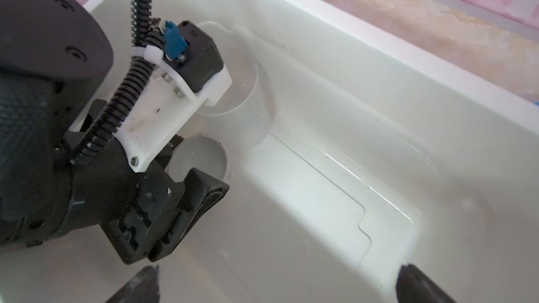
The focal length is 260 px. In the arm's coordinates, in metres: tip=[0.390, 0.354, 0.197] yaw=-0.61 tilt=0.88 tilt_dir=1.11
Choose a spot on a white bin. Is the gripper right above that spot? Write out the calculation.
White bin: pixel (406, 164)
Where the gripper would land: (306, 260)
Error right in the picture ~ 0.086 m
Error up in the picture ~ 0.067 m
Picture right, in the arm's axes = (cos(yaw), sin(yaw)) = (cos(-0.61), sin(-0.61)) = (0.820, -0.573)
Picture up, in the arm's axes = (-sin(yaw), cos(yaw)) = (0.573, 0.820)
Move = error right * picture right + error up * picture up = 0.086 * (0.820, -0.573) + 0.067 * (0.573, 0.820) = (0.109, 0.006) m
Goal = tip + move = (0.390, 0.354) + (0.109, 0.006) = (0.499, 0.360) m
Length of the move = sqrt(0.109**2 + 0.006**2) = 0.109 m
Lined up (within 0.02 m)? 0.109 >= 0.02, so no
